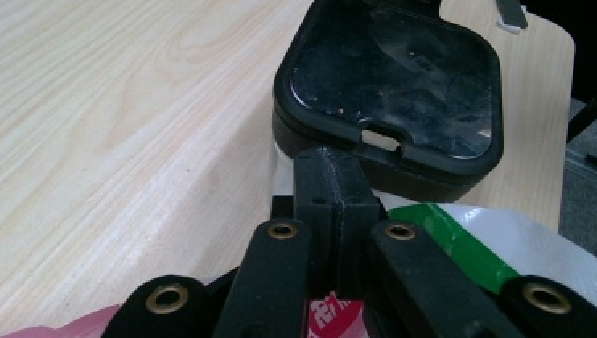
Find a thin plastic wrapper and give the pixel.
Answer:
[522,255]

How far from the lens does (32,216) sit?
16.4cm

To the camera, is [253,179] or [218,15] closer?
[253,179]

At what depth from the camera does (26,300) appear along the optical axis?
5.72 inches

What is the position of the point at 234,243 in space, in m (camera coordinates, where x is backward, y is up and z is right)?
(-0.170, -0.037, -0.031)

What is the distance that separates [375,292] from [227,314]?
0.117 feet

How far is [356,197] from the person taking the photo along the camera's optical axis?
0.269 ft

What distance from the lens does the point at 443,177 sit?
0.10 metres

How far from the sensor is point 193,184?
18.4 centimetres

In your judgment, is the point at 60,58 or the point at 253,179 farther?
the point at 60,58

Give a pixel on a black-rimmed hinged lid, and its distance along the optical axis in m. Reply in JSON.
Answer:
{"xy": [393, 74], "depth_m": 0.117}

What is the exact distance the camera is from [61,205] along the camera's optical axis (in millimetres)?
169

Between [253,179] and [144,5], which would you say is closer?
[253,179]

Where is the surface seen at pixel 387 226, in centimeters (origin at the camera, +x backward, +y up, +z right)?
(-7.7, -1.3, 2.0)

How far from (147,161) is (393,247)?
6.16 inches

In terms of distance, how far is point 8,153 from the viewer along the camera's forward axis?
180 mm

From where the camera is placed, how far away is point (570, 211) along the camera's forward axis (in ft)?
3.26

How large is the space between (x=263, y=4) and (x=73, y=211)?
20.1 cm

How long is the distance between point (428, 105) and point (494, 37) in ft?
0.78
